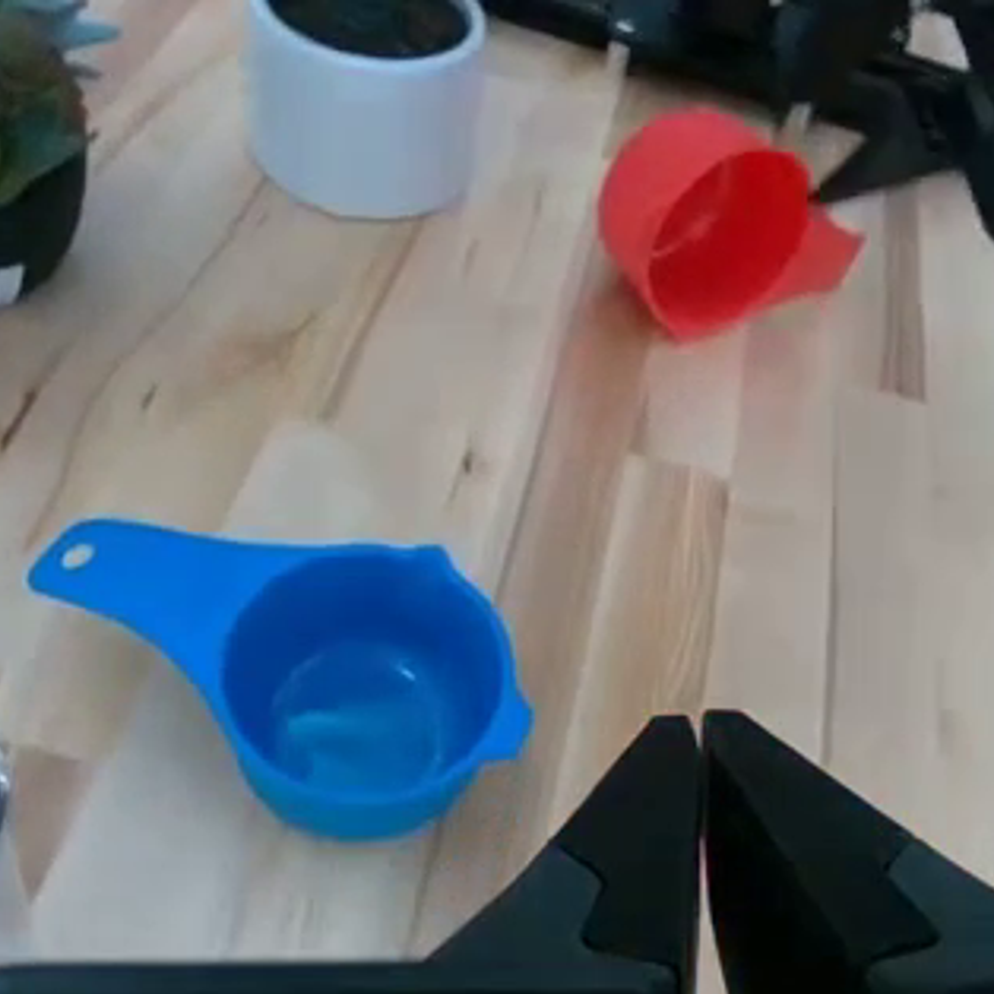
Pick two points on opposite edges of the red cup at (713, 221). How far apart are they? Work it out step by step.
Actual size ≈ 9.5 cm
Endpoints: (642, 131), (778, 303)
Size in pixels = √((778 - 642)² + (303 - 131)²) = 219 px
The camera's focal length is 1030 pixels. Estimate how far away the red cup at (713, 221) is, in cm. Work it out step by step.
Depth = focal length × actual size / size in pixels = 1030 × 9.5 / 219 = 44.7 cm
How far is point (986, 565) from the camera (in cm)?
41.9
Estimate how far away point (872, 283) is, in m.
0.512
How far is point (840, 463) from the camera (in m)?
0.435
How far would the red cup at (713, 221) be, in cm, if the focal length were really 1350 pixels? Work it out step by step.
Depth = focal length × actual size / size in pixels = 1350 × 9.5 / 219 = 58.6 cm
